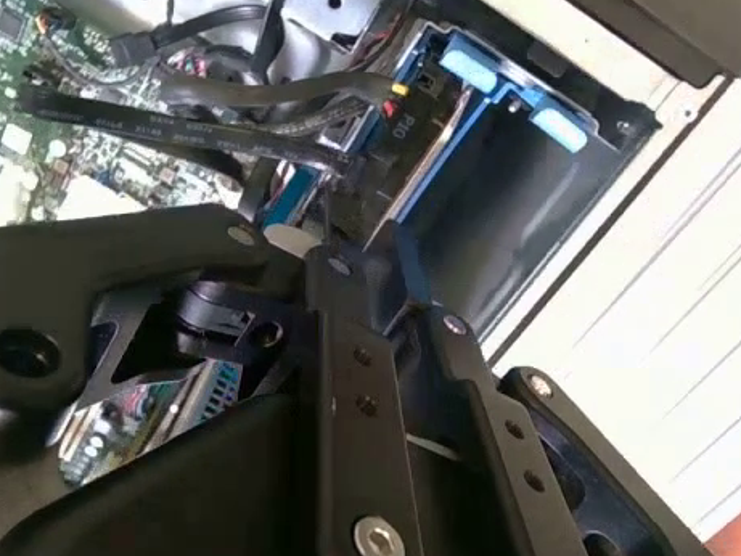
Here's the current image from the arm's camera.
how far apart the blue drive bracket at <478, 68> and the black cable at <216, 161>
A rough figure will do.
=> 188 millimetres
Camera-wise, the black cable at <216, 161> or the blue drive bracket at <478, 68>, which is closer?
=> the blue drive bracket
